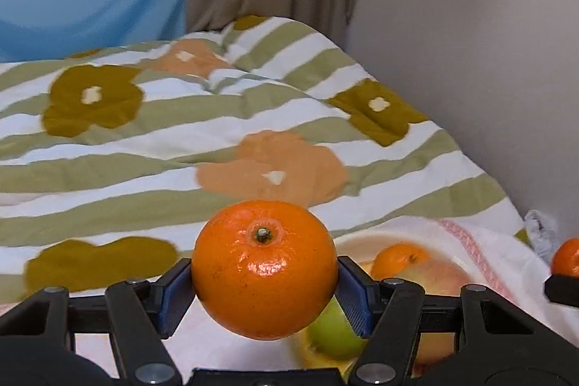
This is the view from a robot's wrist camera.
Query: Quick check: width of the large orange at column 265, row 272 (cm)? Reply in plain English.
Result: 5.3 cm wide.
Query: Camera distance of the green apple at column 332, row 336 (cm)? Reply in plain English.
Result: It's roughly 25.2 cm from the lens.
